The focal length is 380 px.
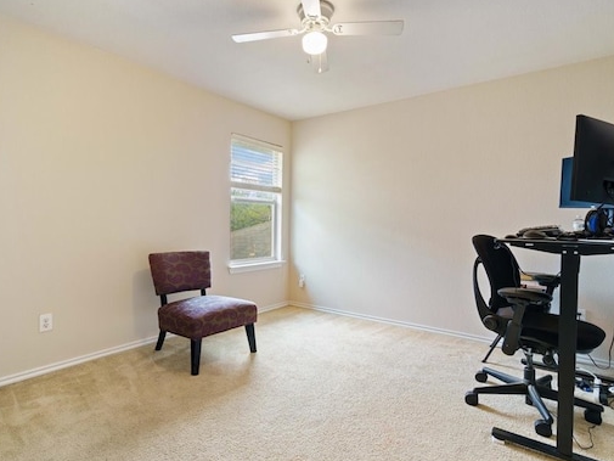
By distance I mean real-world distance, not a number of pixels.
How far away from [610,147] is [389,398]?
5.98 feet

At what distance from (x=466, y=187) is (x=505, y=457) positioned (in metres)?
2.39

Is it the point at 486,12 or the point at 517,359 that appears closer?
the point at 486,12

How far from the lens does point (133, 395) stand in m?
2.28

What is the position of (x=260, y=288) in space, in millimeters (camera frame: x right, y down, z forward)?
(-551, 687, 4419)

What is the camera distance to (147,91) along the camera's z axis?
3202 mm

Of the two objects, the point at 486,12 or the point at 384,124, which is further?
the point at 384,124

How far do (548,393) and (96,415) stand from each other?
8.38ft

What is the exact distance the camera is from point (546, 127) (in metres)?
3.19

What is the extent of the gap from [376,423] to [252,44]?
2.64m

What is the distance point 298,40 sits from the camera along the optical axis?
2.72 metres

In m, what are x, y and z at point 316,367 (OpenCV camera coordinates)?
(0.07, 1.01, 2.78)

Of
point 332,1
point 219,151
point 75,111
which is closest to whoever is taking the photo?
point 332,1

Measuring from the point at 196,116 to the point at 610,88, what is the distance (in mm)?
3479

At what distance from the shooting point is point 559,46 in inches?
110

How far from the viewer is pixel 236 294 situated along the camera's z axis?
161 inches

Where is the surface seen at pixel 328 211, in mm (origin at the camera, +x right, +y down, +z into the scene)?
(255, -235, 4501)

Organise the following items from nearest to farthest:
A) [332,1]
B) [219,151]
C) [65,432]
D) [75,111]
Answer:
1. [65,432]
2. [332,1]
3. [75,111]
4. [219,151]

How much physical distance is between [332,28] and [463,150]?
197 centimetres

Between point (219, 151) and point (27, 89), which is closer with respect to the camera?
point (27, 89)

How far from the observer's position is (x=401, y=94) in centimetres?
379

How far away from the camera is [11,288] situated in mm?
2431

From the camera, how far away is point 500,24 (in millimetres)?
2486
